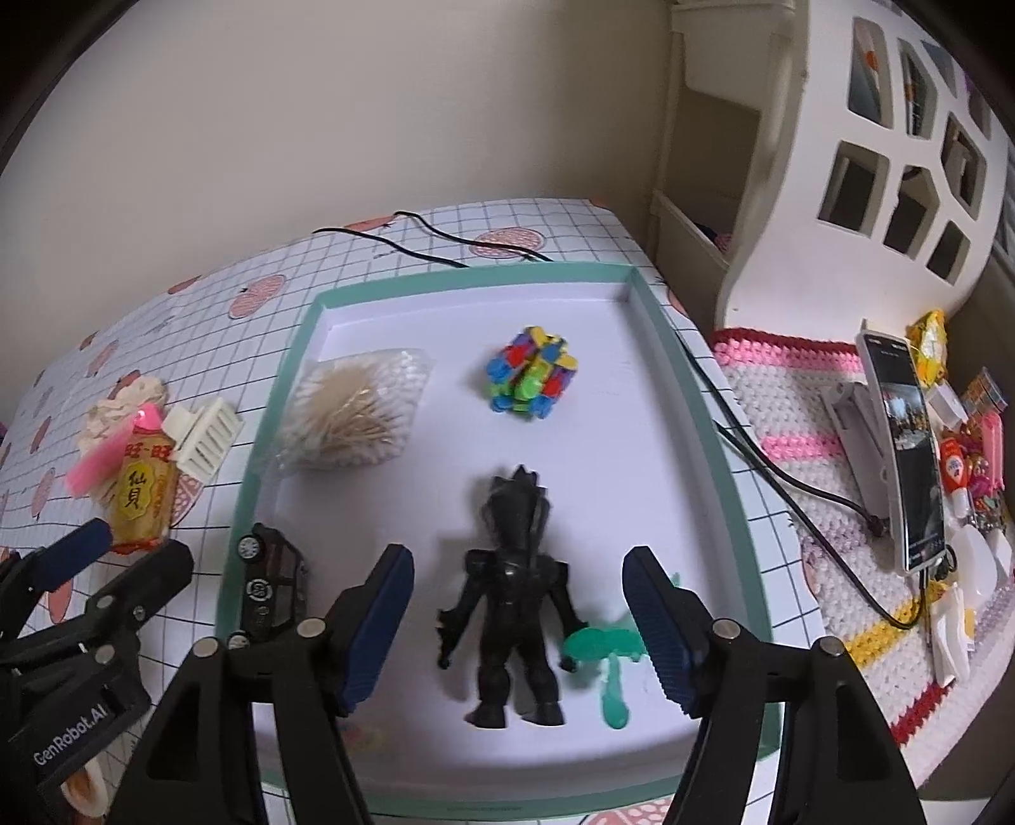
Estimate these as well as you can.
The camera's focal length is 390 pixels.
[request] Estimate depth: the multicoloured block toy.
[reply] about 7.2 in
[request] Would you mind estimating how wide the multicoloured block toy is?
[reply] about 1.4 in
